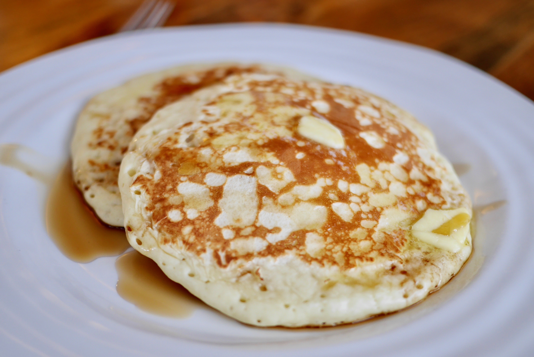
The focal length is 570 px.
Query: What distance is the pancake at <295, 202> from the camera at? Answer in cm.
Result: 21 cm
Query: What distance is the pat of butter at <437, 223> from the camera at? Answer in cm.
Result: 21 cm
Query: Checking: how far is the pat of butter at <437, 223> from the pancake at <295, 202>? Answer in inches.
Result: 2 in
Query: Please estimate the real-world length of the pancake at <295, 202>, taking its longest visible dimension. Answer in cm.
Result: 13 cm
